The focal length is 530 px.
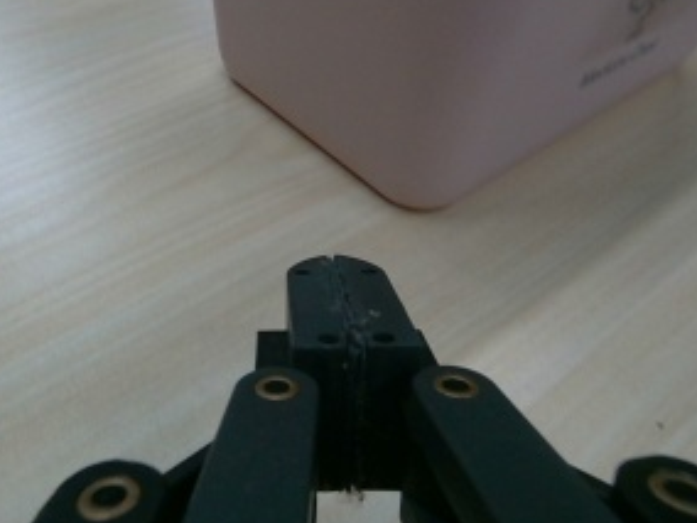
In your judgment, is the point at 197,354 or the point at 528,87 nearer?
the point at 197,354

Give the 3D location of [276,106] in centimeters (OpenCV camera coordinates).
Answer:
(-3.3, -7.0, 24.0)

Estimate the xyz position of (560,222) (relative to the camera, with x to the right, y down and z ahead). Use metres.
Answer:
(0.080, -0.015, 0.213)

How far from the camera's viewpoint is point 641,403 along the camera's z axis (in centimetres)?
16.2

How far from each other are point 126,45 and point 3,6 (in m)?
0.096

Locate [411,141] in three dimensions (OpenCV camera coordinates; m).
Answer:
(0.021, -0.042, 0.188)

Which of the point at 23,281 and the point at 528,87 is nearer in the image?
the point at 23,281

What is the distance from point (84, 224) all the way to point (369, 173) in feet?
0.360

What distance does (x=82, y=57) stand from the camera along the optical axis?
10.43 inches

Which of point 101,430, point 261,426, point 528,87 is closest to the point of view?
point 261,426

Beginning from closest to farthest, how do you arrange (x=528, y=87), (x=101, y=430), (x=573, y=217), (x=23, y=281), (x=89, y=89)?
(x=101, y=430) → (x=23, y=281) → (x=528, y=87) → (x=573, y=217) → (x=89, y=89)

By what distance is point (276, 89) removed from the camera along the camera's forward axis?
233mm

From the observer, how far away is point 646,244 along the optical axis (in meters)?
0.209

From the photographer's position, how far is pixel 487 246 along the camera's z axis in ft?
0.653

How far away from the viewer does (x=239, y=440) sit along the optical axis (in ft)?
0.200

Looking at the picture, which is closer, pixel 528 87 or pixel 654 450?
pixel 654 450

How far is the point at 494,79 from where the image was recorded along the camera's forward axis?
6.87 inches

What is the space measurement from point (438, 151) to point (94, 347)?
129 mm

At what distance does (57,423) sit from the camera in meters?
0.136

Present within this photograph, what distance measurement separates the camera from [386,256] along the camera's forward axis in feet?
0.628

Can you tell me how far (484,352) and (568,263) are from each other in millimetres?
54

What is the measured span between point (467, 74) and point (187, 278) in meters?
0.110

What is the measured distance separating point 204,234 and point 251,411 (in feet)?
0.436
